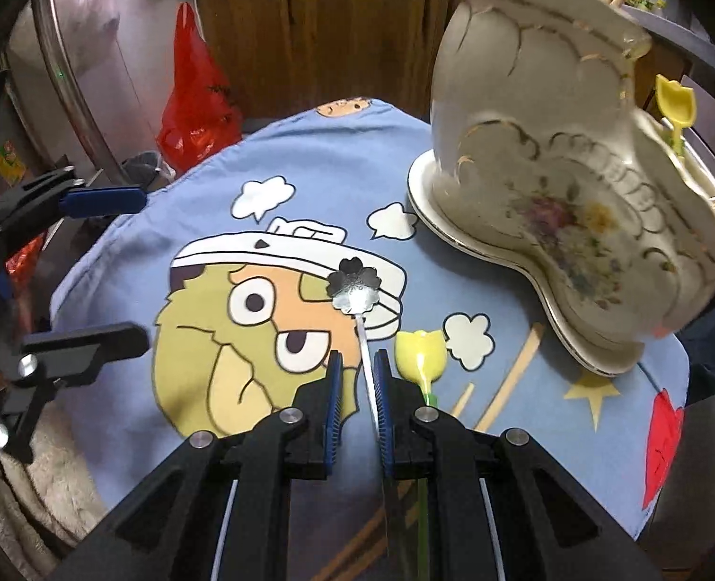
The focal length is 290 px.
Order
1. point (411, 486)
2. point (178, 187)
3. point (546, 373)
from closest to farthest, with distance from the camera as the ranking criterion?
point (411, 486) → point (546, 373) → point (178, 187)

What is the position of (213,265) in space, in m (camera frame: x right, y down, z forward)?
(-0.085, -0.015, 0.157)

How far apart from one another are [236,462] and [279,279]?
10.4 centimetres

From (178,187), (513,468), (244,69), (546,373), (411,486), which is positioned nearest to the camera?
(513,468)

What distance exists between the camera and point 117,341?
0.234 feet

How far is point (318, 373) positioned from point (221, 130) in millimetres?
1002

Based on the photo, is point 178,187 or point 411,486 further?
point 178,187

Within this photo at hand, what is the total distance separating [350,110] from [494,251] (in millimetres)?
187

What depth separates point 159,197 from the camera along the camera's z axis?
0.584 ft

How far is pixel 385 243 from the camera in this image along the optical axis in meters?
0.165

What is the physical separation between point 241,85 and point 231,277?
105.6 cm

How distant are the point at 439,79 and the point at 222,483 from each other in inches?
6.44

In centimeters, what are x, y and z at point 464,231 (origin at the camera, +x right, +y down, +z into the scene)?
(5.5, -3.1, 14.2)

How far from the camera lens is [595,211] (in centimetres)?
7.7

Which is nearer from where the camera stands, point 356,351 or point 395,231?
point 356,351

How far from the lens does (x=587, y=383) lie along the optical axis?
0.121m

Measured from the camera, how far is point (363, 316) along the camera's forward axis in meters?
0.144

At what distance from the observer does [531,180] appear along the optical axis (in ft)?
0.295

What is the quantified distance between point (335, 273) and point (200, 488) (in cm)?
12.1

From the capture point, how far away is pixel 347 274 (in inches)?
6.06

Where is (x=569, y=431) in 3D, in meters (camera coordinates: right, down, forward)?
(0.112, 0.074, 0.110)

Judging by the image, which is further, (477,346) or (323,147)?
(323,147)

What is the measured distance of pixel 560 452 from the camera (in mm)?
105
